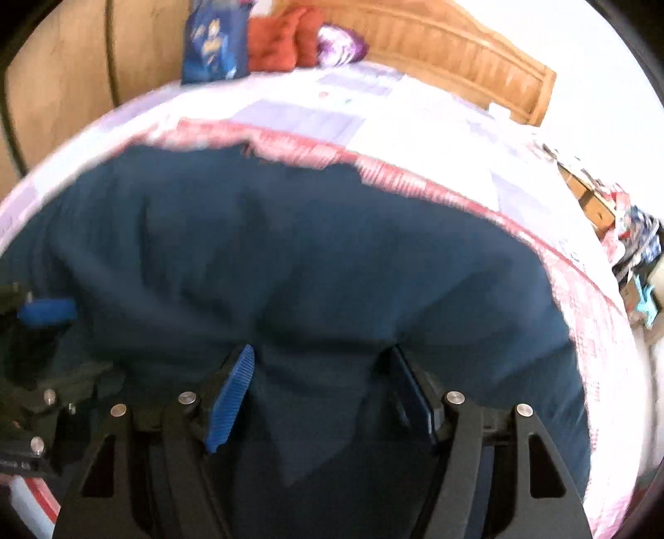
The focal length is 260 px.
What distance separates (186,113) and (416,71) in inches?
58.20

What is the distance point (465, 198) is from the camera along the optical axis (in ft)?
1.252

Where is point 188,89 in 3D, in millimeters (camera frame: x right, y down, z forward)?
(-513, -718, 658)

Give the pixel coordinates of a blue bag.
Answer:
[212,42]

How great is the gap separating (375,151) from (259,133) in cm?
22.4

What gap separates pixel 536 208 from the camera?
454 mm

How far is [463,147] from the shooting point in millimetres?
560

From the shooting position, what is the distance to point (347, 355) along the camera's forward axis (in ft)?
0.404

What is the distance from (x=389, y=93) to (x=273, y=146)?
29.19 inches

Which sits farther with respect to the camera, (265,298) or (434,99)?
(434,99)

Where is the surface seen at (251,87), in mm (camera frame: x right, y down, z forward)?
(-248, -648, 656)

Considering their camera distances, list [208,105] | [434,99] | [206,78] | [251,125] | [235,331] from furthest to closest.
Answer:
[434,99]
[206,78]
[208,105]
[251,125]
[235,331]

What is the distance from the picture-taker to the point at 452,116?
77.3 cm

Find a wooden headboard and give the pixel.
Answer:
[457, 54]

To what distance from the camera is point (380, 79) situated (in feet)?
3.168

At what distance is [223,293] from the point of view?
0.128 m

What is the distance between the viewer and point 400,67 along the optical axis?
118.2 cm

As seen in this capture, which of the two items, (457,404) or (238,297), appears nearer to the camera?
(457,404)

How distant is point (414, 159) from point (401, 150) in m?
0.038
